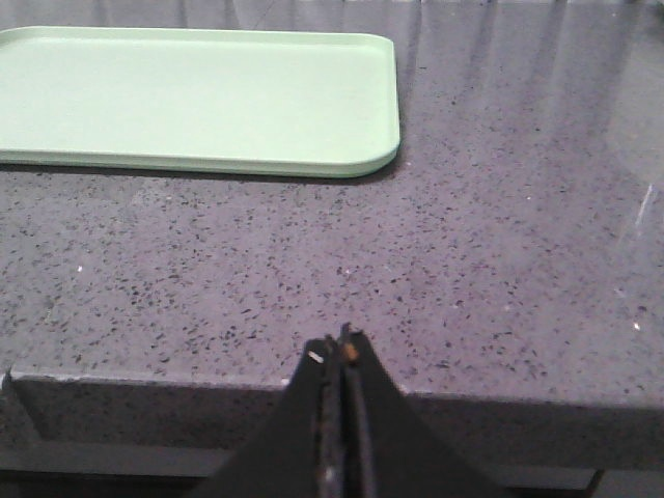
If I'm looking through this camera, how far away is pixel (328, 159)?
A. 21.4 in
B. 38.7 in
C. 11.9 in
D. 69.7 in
C.
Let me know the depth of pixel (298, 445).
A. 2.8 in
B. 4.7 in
A.
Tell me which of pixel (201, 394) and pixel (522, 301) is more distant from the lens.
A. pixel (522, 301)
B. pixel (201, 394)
A.
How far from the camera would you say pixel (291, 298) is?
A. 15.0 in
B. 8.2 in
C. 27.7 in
B.
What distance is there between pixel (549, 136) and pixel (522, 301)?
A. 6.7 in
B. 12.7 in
A.
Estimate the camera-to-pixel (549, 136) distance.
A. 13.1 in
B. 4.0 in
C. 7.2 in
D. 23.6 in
A.
